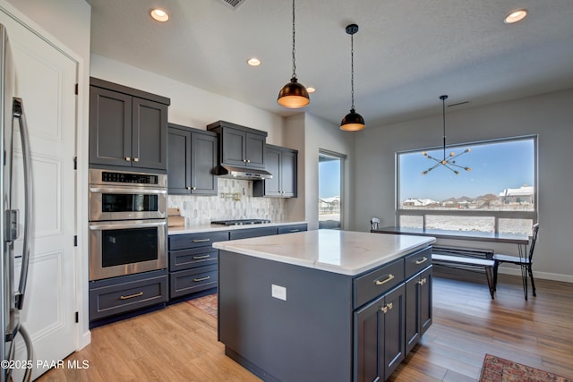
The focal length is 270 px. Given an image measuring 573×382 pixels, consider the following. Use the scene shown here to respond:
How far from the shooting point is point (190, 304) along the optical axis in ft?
10.8

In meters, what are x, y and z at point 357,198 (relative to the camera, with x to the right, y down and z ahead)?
(1.72, 0.17, 6.54)

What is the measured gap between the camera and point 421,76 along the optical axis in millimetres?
3750

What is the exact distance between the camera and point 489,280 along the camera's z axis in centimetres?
355

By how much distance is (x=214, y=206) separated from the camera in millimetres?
4387

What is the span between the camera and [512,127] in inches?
183

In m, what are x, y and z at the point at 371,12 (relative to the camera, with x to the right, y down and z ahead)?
(0.77, -1.63, 2.47)

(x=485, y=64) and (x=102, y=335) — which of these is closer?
(x=102, y=335)

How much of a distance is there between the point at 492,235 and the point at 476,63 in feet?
7.73

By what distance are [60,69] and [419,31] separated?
3.25 m

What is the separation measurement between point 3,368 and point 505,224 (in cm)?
628

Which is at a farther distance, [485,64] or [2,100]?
[485,64]

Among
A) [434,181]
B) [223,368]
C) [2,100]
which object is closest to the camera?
[2,100]

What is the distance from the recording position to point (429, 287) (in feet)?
7.99

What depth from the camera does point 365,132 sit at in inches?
255

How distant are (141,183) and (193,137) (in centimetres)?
112

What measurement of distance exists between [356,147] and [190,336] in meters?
5.44

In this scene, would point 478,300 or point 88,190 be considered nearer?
point 88,190

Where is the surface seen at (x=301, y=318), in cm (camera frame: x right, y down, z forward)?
(9, 76, 160)

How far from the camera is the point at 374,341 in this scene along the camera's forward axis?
5.21 ft

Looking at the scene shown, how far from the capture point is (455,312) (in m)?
3.03

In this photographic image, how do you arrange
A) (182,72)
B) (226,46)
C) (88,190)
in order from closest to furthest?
1. (88,190)
2. (226,46)
3. (182,72)

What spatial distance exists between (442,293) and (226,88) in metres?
4.28
